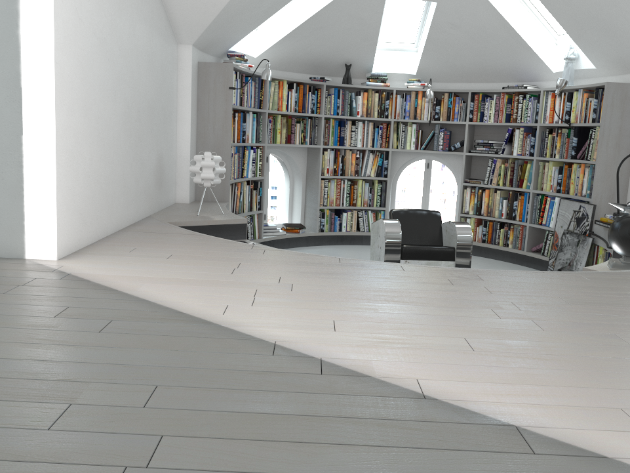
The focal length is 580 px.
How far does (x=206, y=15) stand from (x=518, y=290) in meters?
3.49

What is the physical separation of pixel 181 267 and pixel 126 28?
1891 mm

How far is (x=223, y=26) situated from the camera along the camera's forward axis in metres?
5.31

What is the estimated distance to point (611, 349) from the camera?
6.87 ft

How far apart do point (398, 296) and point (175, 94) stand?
11.5ft

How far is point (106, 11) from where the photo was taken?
348cm

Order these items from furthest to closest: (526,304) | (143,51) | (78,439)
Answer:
(143,51) > (526,304) > (78,439)

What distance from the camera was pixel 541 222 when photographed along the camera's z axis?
667 centimetres

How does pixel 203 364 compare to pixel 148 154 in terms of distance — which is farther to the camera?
pixel 148 154

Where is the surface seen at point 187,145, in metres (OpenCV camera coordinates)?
(-1.21, -0.86, 5.48)

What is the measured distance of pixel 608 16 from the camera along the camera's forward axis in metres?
5.11

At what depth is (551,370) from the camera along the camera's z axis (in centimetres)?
186

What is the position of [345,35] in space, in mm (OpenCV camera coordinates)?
(356, -2373, 6796)

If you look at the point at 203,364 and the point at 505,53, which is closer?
the point at 203,364

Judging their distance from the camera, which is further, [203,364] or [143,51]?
[143,51]

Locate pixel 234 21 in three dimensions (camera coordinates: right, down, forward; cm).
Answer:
(-75, -200, 534)

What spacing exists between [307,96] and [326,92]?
30 centimetres

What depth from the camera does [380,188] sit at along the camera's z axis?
7.60m

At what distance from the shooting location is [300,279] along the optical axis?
2.86 metres

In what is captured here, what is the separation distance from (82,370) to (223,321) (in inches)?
23.7

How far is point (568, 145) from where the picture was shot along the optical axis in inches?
248

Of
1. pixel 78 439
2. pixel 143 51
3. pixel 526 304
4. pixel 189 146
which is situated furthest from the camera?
pixel 189 146

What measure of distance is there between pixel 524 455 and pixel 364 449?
1.21 feet
